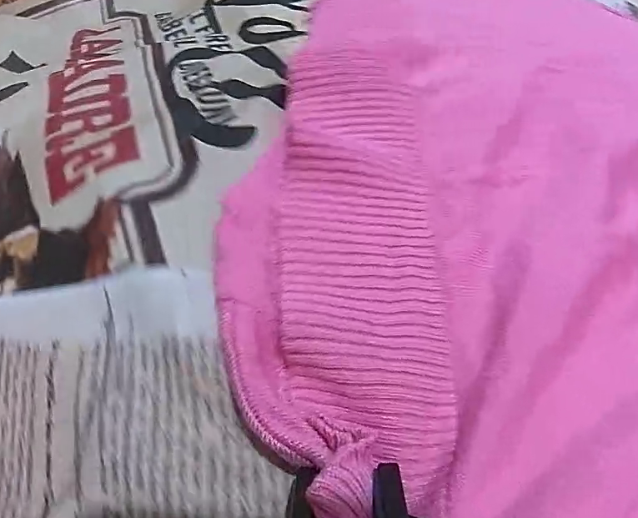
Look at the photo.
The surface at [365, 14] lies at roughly 229mm from the camera.
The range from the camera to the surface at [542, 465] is 109mm.
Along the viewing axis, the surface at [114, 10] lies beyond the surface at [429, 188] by 188mm.
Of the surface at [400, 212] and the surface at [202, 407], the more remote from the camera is the surface at [400, 212].
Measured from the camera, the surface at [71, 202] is 171mm away.
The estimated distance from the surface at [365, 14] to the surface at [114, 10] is 231mm.
